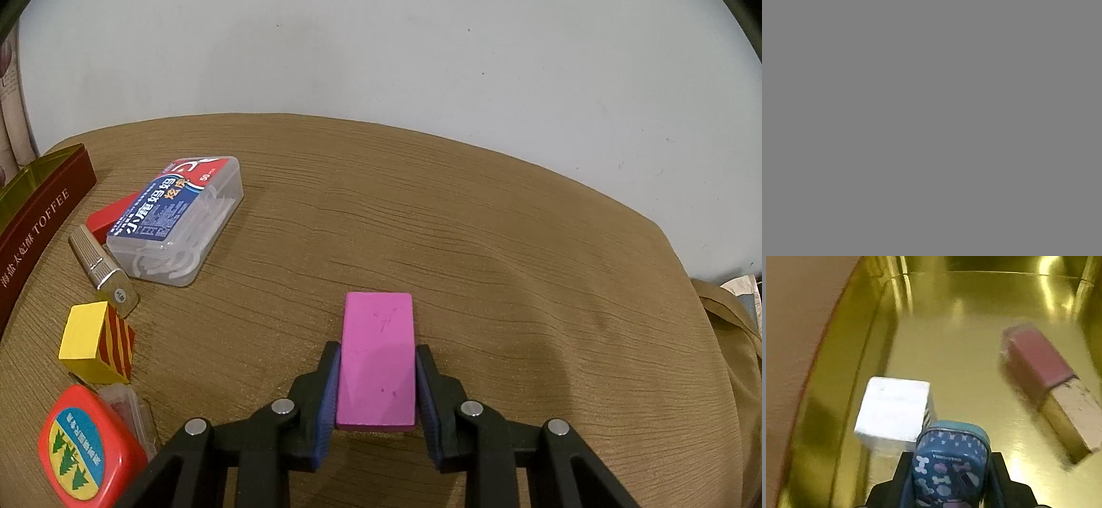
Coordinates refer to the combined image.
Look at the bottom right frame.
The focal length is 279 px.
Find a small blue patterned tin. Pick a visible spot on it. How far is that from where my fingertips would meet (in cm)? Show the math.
Where the fingertips would meet: pixel (950, 460), depth ≈ 13.1 cm
Small blue patterned tin: pixel (949, 470), depth ≈ 10.5 cm
Forward = object depth − fingertip depth = 10.5 − 13.1 = -2.6 cm
Right of the fingertips ≈ 0.0 cm
Down from the fingertips ≈ -0.3 cm
Distance = √(forward² + right² + down²) = √((-2.6)² + 0.0² + (-0.3)²) = 2.6 cm
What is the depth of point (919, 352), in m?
0.18
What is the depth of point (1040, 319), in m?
0.19
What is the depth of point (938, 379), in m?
0.17
